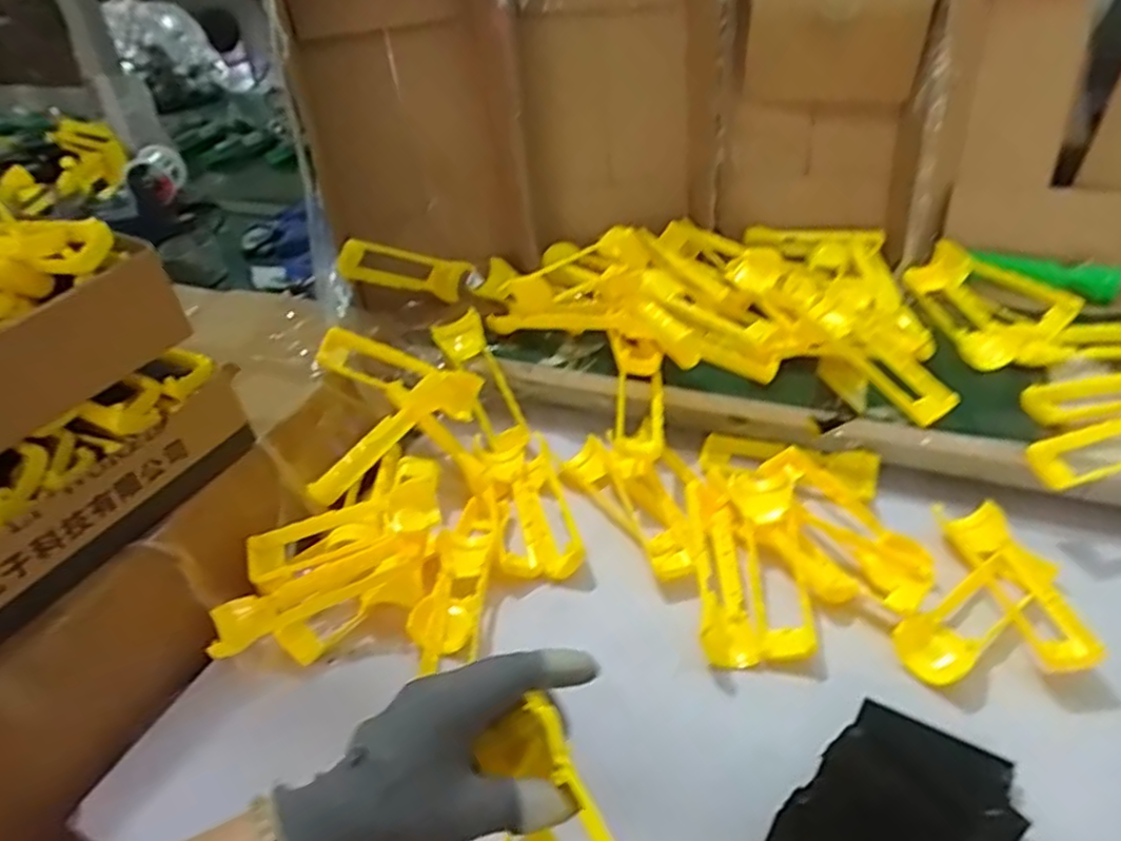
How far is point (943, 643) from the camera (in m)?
0.551
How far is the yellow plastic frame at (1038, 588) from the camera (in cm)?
57.8
